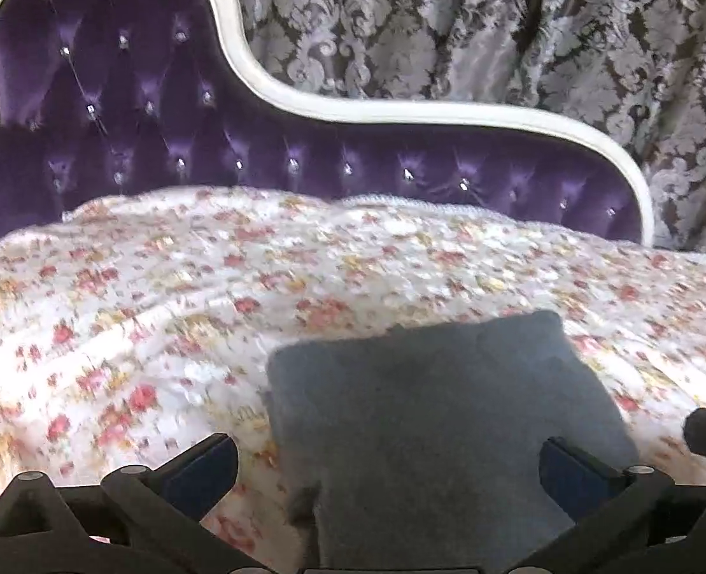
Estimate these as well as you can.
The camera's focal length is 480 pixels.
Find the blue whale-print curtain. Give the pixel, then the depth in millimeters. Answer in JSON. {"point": null, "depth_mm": null}
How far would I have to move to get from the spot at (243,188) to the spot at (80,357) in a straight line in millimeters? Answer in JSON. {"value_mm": 397}
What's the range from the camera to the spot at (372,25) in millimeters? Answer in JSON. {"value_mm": 717}
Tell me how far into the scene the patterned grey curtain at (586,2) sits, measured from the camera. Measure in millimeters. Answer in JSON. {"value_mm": 623}
